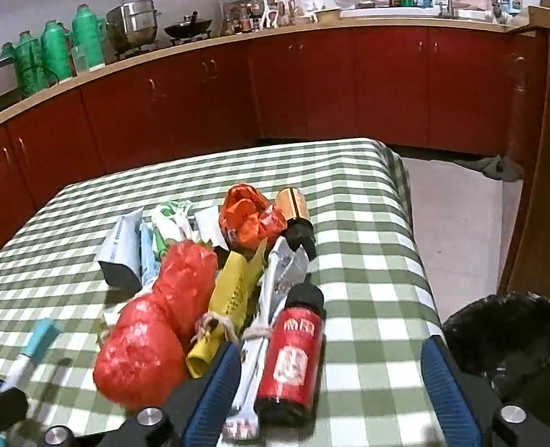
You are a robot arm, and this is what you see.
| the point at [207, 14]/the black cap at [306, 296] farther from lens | the point at [207, 14] |
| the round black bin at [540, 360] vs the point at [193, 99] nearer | the round black bin at [540, 360] |
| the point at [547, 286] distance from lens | 63 centimetres |
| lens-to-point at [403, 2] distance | 181 centimetres |
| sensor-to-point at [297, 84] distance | 188 centimetres |
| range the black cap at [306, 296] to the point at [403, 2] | 234 centimetres |
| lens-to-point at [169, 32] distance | 182 centimetres |
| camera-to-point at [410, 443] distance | 11 centimetres |
